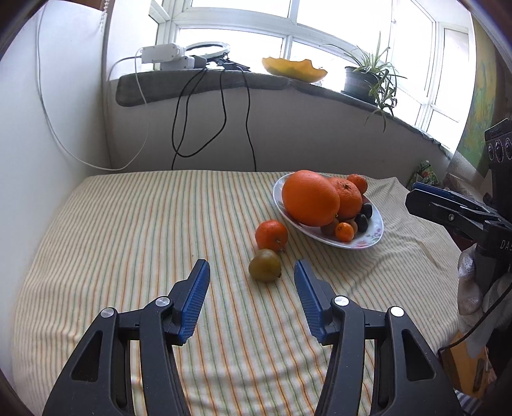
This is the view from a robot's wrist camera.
Prompt: Hey, how wide's the green-yellow fruit seen at (x=265, y=265)? I need it in meters. A rough figure will do. Tell me briefly.
Response: Probably around 0.03 meters.

Prompt: How far is the floral white plate from me, looking through this camera? I need it in meters. A rough figure will do. Tell me briefly.
Response: The floral white plate sits about 0.23 meters away.

Prompt: Which is the more distant of the tangerine seen at (x=310, y=198) and the potted plant? Tell me briefly.
Response: The potted plant is more distant.

Prompt: Report the depth value at the striped cloth seen at (x=127, y=236). I need it in meters. A rough figure will do. Tell me briefly.
Response: Close to 0.21 meters.

